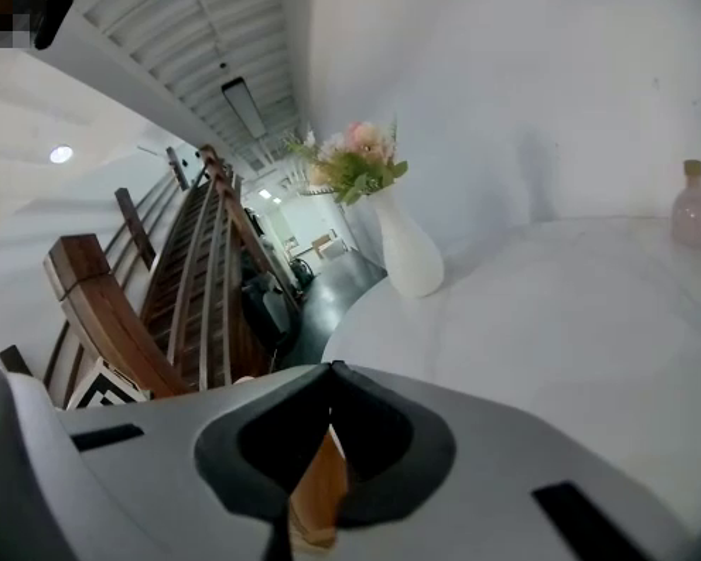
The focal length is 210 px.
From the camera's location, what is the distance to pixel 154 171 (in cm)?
265.1

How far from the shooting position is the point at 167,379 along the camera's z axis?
20.52 inches

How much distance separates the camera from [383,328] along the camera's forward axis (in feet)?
1.16

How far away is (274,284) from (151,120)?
185.6 centimetres

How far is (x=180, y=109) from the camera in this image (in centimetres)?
116.4

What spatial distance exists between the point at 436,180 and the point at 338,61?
86.1cm

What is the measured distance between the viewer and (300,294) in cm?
289.7

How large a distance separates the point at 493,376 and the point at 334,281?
2957 mm

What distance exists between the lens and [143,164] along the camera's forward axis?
2.37 m

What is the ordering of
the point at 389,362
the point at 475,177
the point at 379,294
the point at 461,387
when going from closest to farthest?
1. the point at 461,387
2. the point at 389,362
3. the point at 379,294
4. the point at 475,177

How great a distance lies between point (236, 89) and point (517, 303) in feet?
6.92

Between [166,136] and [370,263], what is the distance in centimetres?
520.2

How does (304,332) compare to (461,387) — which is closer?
(461,387)

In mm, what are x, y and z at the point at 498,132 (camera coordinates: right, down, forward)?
(390, -368, 418)

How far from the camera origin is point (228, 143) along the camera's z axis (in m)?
2.36

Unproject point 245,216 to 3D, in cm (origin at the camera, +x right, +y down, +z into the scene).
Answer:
(-121.4, -72.4, 221.2)

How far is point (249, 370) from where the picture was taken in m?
1.27

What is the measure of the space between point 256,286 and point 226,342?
706 millimetres

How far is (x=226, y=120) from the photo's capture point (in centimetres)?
187.3

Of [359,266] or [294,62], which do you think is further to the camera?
[359,266]

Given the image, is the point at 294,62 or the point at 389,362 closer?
the point at 389,362

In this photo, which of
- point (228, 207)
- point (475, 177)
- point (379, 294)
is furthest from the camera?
point (228, 207)

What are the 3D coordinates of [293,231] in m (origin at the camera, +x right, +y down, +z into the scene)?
(-1.289, -1.109, 4.599)
